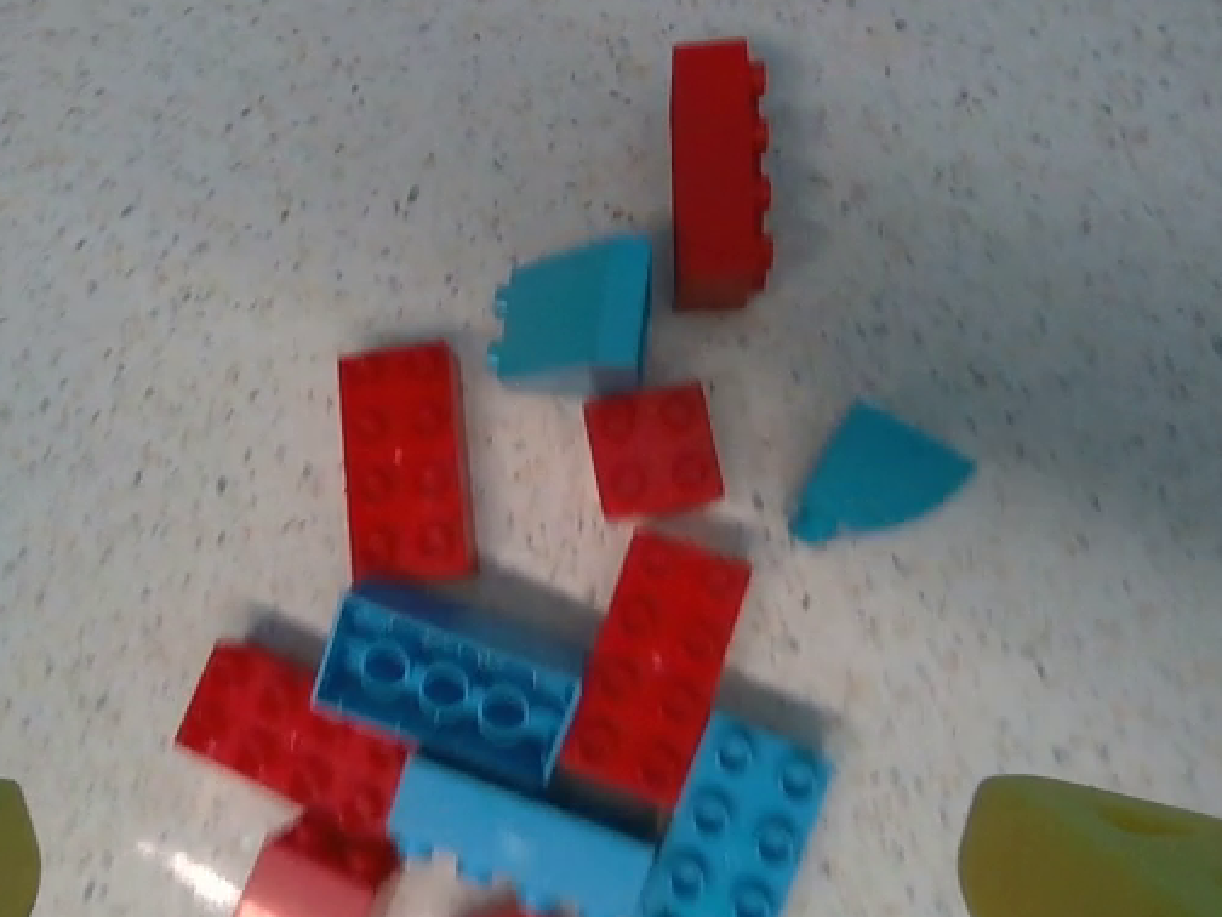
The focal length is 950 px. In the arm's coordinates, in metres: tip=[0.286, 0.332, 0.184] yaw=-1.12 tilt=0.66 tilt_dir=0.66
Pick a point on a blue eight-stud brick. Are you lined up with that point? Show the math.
Blue eight-stud brick: at (454, 678)
Where the gripper would land, going straight down: (591, 716)
Gap right in the image: about -0.035 m
Gap up in the image: about 0.009 m
Image right, in the arm's axes = (cos(yaw), sin(yaw)) = (cos(-1.12), sin(-1.12)) = (0.436, -0.900)
Image up, in the arm's axes = (-sin(yaw), cos(yaw)) = (0.900, 0.436)
Move = gap right * image right + gap up * image up = -0.035 * (0.436, -0.900) + 0.009 * (0.900, 0.436) = (-0.007, 0.035) m
Goal = tip + move = (0.286, 0.332) + (-0.007, 0.035) = (0.279, 0.367) m
Length of the move = sqrt((-0.007)^2 + 0.035^2) = 0.036 m
Lined up (within 0.02 m)? 0.036 >= 0.02, so no
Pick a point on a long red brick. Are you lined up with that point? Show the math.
Long red brick: at (721, 161)
Where the gripper would land, going straight down: (591, 716)
Gap right in the image: about 0.038 m
Gap up in the image: about 0.138 m
Image right, in the arm's axes = (cos(yaw), sin(yaw)) = (cos(-1.12), sin(-1.12)) = (0.436, -0.900)
Image up, in the arm's axes = (-sin(yaw), cos(yaw)) = (0.900, 0.436)
Move = gap right * image right + gap up * image up = 0.038 * (0.436, -0.900) + 0.138 * (0.900, 0.436) = (0.141, 0.026) m
Goal = tip + move = (0.286, 0.332) + (0.141, 0.026) = (0.427, 0.358) m
Length of the move = sqrt(0.141^2 + 0.026^2) = 0.143 m
Lined up (within 0.02 m)? 0.143 >= 0.02, so no
